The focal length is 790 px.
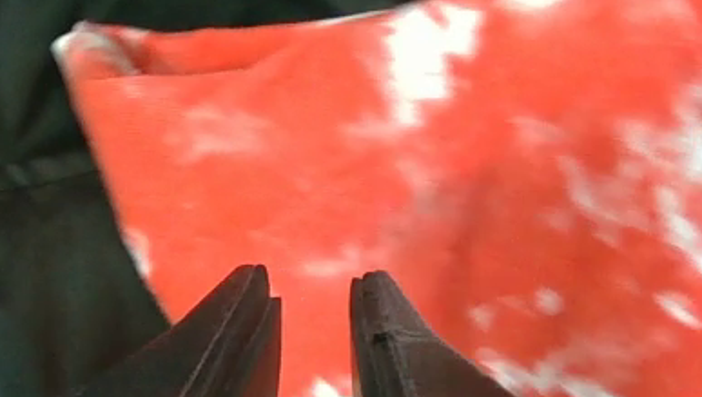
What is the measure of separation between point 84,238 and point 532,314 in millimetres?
133

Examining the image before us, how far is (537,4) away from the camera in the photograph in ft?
0.64

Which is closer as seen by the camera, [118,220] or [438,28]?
[438,28]

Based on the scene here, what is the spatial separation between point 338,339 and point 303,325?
1.0 cm

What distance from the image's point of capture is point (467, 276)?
213 millimetres

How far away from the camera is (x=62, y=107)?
24.7 centimetres

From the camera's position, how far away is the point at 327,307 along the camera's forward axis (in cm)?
21.6

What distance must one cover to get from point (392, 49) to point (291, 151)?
0.123ft

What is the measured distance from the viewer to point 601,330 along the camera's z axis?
8.12 inches

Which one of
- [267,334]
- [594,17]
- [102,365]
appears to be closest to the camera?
[267,334]

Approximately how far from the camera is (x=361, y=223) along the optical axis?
212mm

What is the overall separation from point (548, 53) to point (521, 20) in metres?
0.01

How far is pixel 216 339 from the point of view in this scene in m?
0.10

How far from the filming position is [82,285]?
0.23 meters

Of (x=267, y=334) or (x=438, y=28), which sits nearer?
(x=267, y=334)

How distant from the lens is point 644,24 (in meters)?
0.19

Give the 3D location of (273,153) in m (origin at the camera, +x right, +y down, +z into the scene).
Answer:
(-0.021, -0.012, 0.208)

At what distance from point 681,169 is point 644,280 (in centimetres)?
3.0

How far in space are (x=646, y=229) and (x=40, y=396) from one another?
0.545 feet

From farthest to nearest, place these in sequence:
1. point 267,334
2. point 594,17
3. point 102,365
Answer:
point 102,365 > point 594,17 > point 267,334

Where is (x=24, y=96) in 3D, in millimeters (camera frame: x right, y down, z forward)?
(-100, -31, 238)

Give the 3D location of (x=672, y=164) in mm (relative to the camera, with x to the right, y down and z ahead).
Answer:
(78, -8, 192)

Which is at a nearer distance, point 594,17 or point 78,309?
point 594,17
